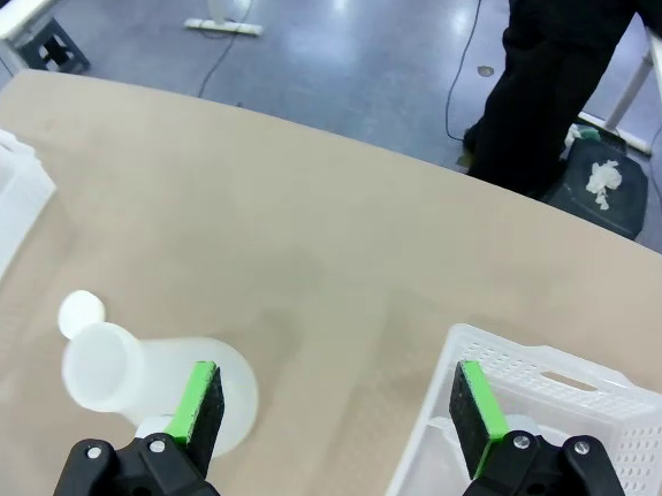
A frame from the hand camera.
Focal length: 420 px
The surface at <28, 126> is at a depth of 517 millimetres.
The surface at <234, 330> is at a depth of 364 millimetres.
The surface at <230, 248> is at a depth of 398 millimetres.
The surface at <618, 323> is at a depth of 335 millimetres.
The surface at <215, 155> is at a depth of 447 millimetres.
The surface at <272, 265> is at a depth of 388 millimetres.
